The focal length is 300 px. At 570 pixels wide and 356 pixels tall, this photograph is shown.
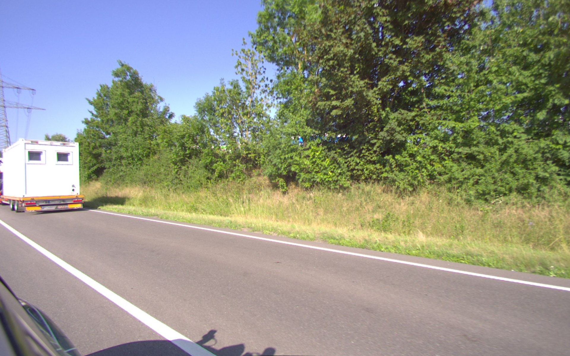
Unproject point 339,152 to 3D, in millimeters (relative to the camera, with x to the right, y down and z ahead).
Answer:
(2394, -969, 12071)

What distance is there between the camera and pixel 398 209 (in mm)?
9255

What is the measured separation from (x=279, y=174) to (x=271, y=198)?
115 centimetres

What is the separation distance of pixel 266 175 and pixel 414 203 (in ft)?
28.1

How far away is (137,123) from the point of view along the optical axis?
2532 centimetres

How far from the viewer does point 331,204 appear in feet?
35.9

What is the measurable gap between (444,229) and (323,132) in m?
6.11

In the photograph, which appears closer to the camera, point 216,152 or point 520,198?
point 520,198

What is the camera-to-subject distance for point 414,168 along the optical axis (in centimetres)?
971

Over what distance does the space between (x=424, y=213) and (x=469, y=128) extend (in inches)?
116

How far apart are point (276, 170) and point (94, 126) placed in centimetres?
2303

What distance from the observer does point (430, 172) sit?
938 centimetres

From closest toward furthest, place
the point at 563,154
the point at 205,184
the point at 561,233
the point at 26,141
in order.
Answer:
1. the point at 561,233
2. the point at 563,154
3. the point at 26,141
4. the point at 205,184

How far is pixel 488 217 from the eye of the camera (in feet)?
25.3

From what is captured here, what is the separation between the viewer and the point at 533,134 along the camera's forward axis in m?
7.95

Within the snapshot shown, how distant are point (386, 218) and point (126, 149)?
22.0 metres

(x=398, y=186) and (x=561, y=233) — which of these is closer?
(x=561, y=233)

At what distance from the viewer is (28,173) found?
13071 mm

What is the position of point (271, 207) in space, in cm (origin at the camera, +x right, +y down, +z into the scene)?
(-38, 123, 1237)

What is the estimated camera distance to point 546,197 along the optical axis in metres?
7.40

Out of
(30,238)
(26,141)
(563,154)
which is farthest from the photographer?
(26,141)

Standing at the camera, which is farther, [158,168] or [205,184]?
[158,168]

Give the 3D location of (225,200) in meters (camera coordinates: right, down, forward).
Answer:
(-2.61, 1.10, 14.05)
